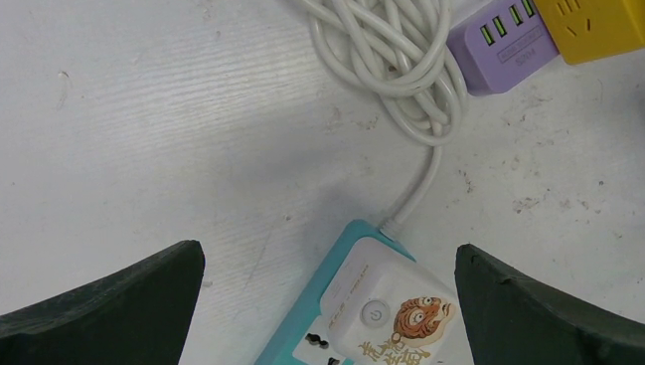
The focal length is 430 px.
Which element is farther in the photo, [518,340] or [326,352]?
[326,352]

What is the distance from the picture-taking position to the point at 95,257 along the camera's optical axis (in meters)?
0.281

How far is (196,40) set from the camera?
0.882 ft

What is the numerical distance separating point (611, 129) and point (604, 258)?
0.102m

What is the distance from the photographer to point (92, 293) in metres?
0.096

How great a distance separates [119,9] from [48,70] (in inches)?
2.17

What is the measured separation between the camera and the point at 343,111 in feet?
0.941

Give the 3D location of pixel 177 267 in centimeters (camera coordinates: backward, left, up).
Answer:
(-12.8, 4.3, -2.5)

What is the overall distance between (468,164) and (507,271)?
205 millimetres

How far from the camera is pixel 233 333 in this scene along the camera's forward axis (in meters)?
0.300

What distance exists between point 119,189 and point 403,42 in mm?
196

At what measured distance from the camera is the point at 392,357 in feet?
0.709

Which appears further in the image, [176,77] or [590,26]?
[176,77]

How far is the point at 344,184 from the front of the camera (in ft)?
0.966

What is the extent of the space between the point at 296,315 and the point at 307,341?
0.061 ft

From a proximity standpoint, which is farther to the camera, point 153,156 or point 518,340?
point 153,156

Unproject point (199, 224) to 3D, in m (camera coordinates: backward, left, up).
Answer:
(-0.286, 0.081, -0.028)

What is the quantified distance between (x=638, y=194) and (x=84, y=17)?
0.408 m

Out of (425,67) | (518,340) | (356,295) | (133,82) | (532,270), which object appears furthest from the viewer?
(532,270)

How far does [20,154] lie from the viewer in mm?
266

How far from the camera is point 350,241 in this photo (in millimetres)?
279

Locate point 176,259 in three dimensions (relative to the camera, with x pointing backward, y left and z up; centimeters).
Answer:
(-12.8, 4.3, -2.3)

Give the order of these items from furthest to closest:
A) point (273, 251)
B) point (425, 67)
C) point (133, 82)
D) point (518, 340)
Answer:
point (273, 251), point (133, 82), point (425, 67), point (518, 340)
